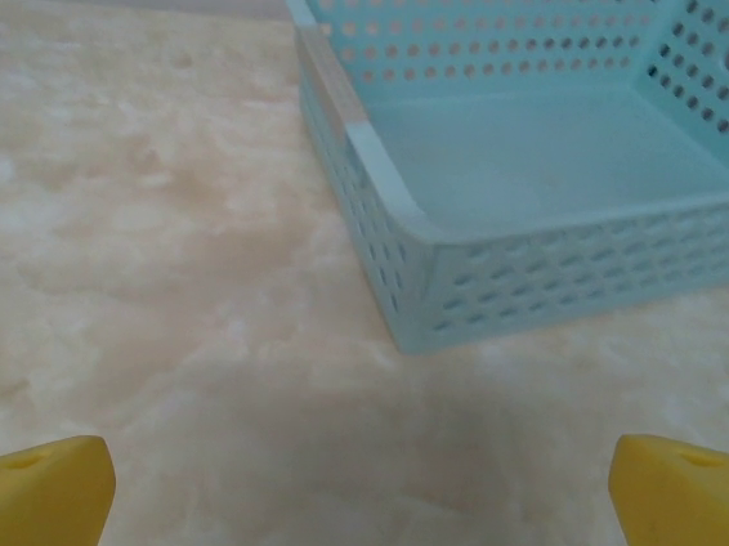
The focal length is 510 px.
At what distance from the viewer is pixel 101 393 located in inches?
7.63

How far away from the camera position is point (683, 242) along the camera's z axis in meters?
0.21

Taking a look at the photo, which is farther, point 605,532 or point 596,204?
point 596,204

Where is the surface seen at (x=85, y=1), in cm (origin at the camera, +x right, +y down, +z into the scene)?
(-22.9, -22.2, 40.8)

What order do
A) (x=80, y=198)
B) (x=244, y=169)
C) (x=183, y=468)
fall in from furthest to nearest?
(x=244, y=169)
(x=80, y=198)
(x=183, y=468)

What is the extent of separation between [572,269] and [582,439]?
0.07m

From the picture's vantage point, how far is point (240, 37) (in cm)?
39.1

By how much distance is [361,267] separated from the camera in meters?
0.25

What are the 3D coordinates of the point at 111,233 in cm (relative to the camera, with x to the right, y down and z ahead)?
(-12.5, -1.9, 24.7)

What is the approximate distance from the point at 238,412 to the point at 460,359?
0.10 metres

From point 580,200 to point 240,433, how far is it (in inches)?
9.04

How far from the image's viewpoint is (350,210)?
0.24 meters

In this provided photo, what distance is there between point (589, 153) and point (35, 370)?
329 millimetres

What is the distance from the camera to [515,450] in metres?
0.20

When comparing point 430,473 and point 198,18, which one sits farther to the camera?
point 198,18

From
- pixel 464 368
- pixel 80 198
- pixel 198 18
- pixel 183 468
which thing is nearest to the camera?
pixel 183 468

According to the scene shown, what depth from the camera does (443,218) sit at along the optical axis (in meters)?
0.28

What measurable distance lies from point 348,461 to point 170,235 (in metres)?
0.14

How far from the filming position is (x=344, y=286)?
0.24m

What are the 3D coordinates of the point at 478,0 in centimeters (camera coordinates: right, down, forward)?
(7.1, -17.1, 31.5)

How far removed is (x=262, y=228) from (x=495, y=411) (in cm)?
14.3

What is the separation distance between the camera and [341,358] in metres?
0.22

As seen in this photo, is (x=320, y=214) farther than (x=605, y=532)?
Yes
